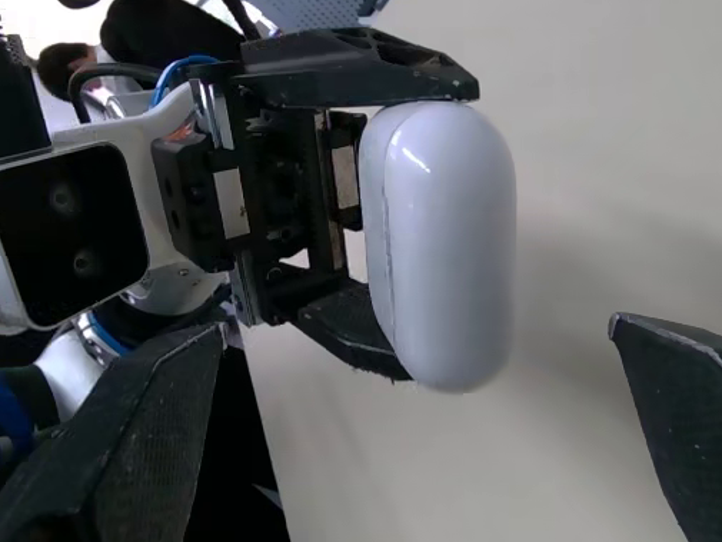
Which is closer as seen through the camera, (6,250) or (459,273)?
(459,273)

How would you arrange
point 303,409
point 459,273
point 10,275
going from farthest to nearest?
point 303,409, point 10,275, point 459,273

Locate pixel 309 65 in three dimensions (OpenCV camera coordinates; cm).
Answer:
(-1.2, -4.7, 12.9)

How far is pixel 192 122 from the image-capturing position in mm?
169

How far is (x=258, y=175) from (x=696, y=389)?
0.395ft

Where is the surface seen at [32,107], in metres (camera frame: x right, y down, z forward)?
(-0.085, -0.042, 0.145)

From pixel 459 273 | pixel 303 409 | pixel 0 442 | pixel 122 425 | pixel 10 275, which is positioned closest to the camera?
pixel 122 425

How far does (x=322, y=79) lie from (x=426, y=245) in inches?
2.26

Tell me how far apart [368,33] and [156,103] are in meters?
0.10

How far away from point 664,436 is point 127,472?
76 mm

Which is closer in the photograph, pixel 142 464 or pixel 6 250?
pixel 142 464

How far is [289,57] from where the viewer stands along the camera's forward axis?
0.14m

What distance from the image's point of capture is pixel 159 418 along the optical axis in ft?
0.24

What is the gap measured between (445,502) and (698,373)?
21.7 cm

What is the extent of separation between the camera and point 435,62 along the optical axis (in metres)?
0.11

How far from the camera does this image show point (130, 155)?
0.16 m

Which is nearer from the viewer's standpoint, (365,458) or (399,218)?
(399,218)

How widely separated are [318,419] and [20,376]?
180mm

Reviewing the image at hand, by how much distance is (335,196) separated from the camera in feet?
0.55

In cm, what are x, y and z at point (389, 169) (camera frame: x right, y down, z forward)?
(0.4, -1.6, 8.7)

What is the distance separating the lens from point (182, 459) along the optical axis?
0.08 m

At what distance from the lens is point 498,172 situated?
0.08m

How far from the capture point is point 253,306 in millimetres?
166
